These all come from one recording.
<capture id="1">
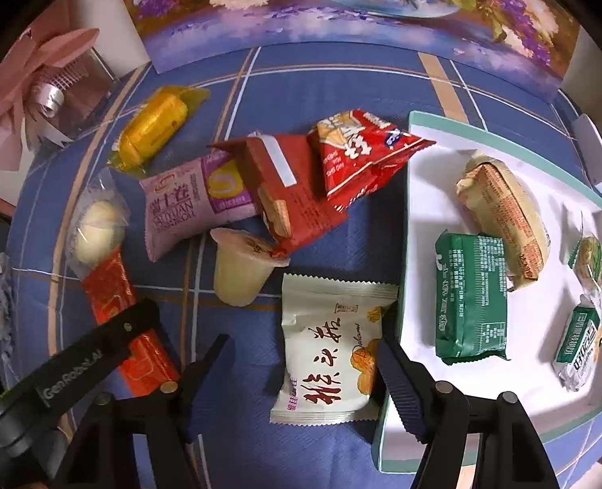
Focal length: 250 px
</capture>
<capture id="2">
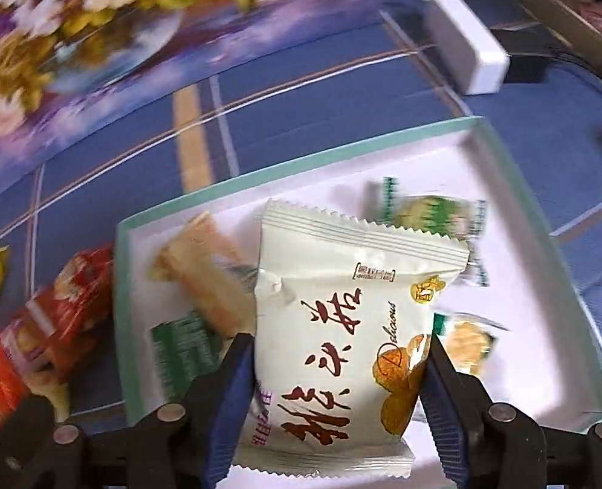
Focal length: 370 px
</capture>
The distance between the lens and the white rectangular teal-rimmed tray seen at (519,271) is 22.3 centimetres.
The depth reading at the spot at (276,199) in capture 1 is 12.3 centimetres.
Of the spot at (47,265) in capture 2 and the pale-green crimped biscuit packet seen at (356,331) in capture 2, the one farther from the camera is the spot at (47,265) in capture 2.
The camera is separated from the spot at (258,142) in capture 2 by 30.9 centimetres.
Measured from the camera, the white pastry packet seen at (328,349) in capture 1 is 12.2 centimetres away.
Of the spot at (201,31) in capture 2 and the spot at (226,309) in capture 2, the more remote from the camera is the spot at (201,31) in capture 2.
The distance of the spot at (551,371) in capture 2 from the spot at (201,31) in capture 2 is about 41.5 centimetres.
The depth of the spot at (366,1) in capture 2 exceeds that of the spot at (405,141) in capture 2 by 6.8 centimetres.
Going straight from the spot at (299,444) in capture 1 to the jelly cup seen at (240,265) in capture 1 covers 12.3 centimetres.
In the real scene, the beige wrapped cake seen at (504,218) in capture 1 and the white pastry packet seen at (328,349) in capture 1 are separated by 13.2 centimetres, point to point.
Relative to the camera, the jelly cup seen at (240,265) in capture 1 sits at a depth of 12.6 centimetres.
